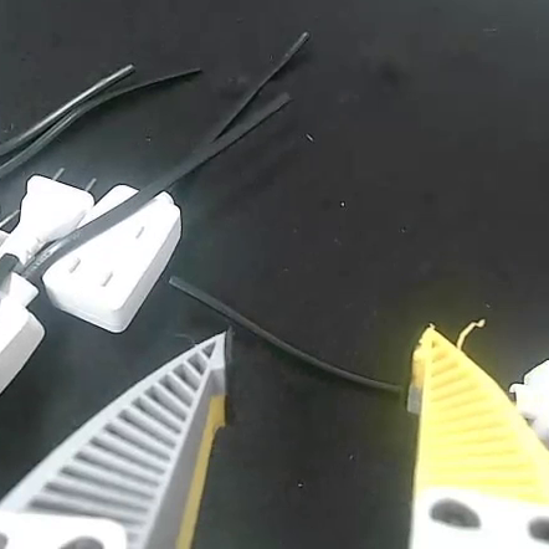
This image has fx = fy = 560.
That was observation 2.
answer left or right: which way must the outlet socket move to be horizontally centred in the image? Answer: Right
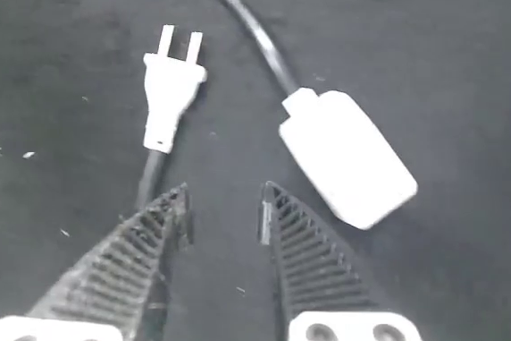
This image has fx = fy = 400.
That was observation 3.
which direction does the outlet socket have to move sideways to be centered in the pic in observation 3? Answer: Left
